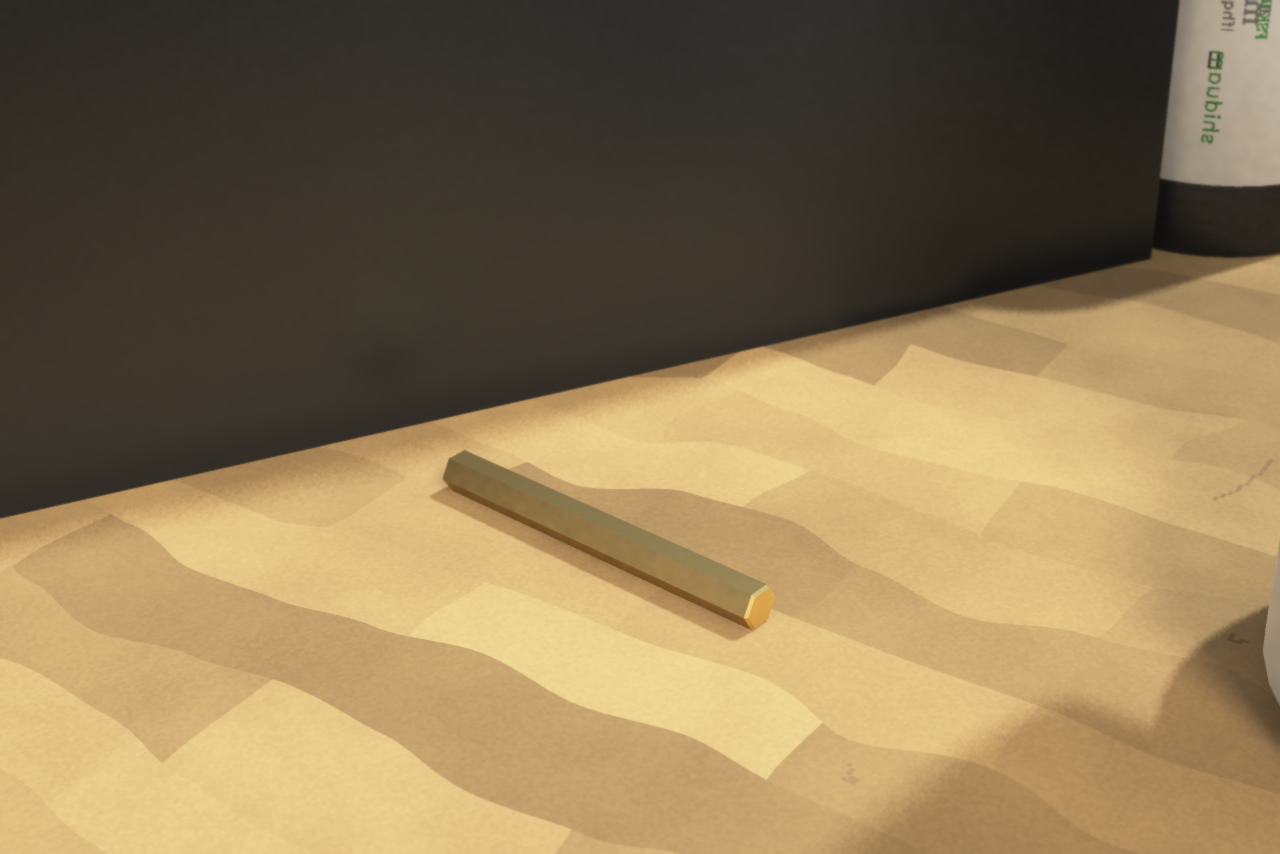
Say the depth of the spot at pixel [544, 295].
Answer:
It's roughly 30.3 cm from the lens.
By how much does the camera's distance to the spot at pixel [988, 238] exceed its distance to the spot at pixel [450, 545]?
Answer:
That's about 6.5 cm.
Verify: the spot at pixel [39, 35] has smaller depth from the camera than the spot at pixel [852, 63]. (yes/no)
Answer:
Yes
Check whether the distance from the camera to the spot at pixel [729, 467] exceeds 20 cm. (yes/no)
Answer:
Yes
